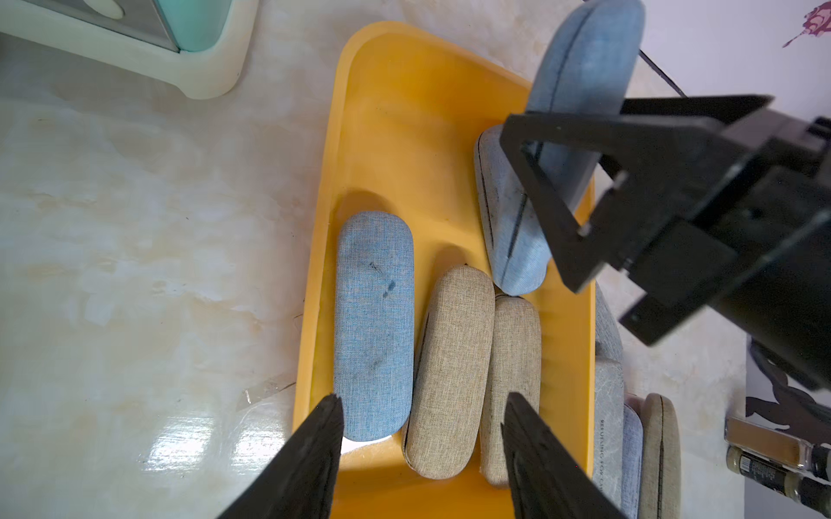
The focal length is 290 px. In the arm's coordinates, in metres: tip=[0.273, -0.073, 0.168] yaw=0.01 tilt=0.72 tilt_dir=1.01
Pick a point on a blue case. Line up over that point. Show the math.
Blue case: pixel (373, 324)
Going straight down, the gripper lands at: (343, 348)
Error right in the image ≈ 0.020 m
Error up in the image ≈ 0.015 m
Image right, in the arm's axes = (cos(yaw), sin(yaw)) = (cos(0.01), sin(0.01)) = (1.000, 0.010)
Image up, in the arm's axes = (-sin(yaw), cos(yaw)) = (-0.010, 1.000)
Move = error right × image right + error up × image up = 0.020 × (1.000, 0.010) + 0.015 × (-0.010, 1.000) = (0.020, 0.015) m
Goal = tip + move = (0.273, -0.073) + (0.020, 0.015) = (0.293, -0.058) m
Distance to move = √(0.020² + 0.015²) = 0.025 m
Lined up before the move (within 0.02 m)? 0.025 ≥ 0.02, so no
